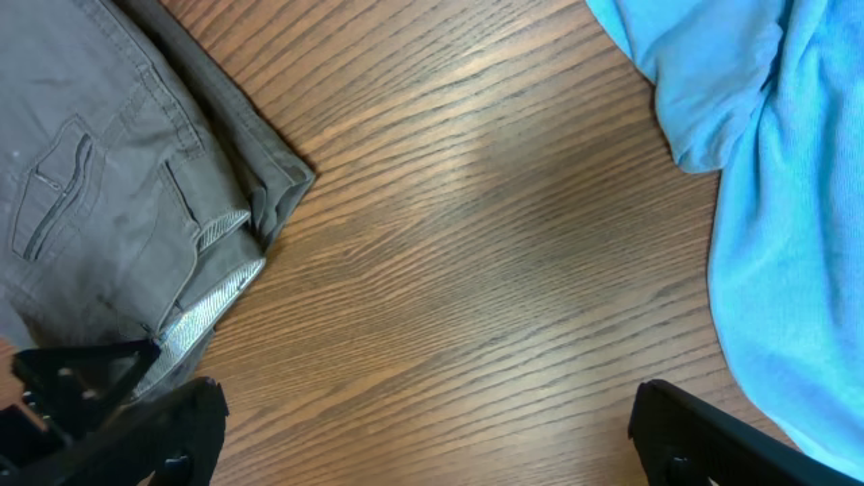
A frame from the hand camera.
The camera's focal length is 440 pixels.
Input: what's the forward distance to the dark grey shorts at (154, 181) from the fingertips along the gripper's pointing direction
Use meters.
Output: Approx. 0.223 metres
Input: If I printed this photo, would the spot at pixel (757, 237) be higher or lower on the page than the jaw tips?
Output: Higher
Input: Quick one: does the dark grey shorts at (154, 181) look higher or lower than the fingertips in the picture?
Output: Higher
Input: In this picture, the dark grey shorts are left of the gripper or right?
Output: Left
